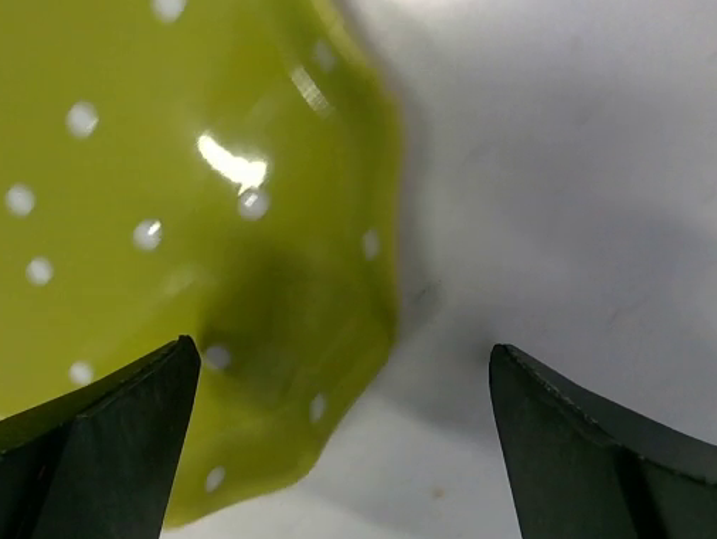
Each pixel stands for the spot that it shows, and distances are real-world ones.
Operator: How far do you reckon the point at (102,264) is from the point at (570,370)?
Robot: 13.2 cm
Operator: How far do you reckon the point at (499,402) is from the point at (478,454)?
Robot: 3.3 cm
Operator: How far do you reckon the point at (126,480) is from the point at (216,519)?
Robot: 10.2 cm
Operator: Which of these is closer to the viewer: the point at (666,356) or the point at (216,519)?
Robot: the point at (666,356)
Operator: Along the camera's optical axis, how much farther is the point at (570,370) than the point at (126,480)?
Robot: 4.4 cm
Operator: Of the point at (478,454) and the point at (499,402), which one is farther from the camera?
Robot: the point at (478,454)
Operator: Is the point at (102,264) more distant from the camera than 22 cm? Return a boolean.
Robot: false
